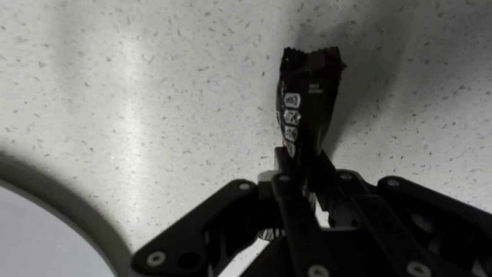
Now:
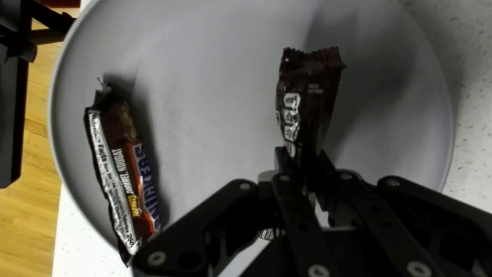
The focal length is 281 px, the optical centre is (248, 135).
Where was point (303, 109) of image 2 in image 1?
moved
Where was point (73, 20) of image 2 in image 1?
out of view
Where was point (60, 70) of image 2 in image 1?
out of view
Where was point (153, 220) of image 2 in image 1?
out of view
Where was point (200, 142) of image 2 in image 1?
out of view
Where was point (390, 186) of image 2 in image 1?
on the gripper
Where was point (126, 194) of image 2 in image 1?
out of view
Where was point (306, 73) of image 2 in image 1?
moved
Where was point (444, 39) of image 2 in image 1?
[53, 170]
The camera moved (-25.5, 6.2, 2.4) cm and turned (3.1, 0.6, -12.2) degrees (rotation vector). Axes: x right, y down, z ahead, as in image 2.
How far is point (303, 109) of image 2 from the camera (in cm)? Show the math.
Same point in image 1: it moved, so can't triangulate
Estimated depth ≈ 13.2 cm
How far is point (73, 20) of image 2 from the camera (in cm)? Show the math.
Same point in image 1: out of view, so can't triangulate
Estimated depth ≈ 32.1 cm
